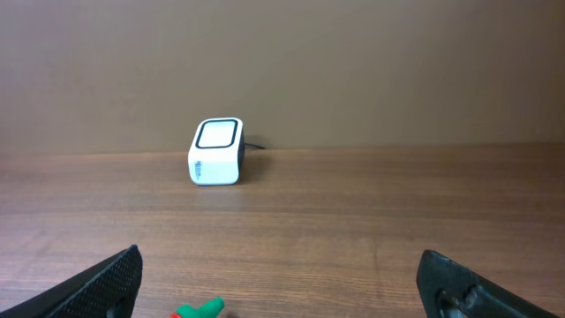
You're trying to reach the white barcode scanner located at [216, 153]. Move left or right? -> left
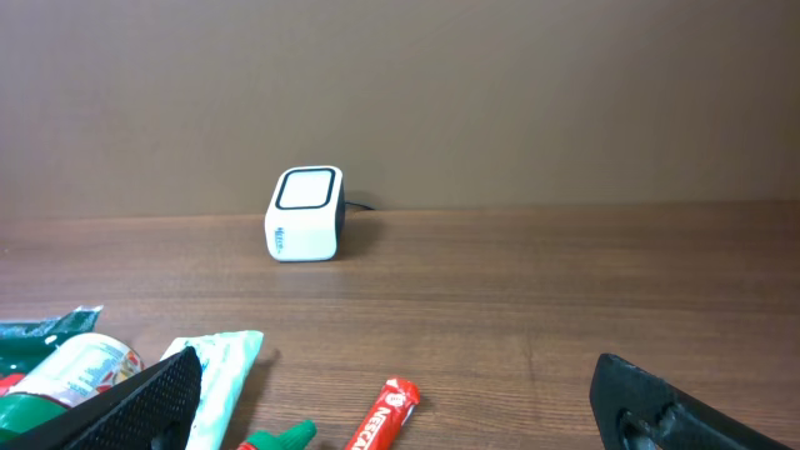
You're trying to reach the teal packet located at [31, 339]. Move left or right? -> left
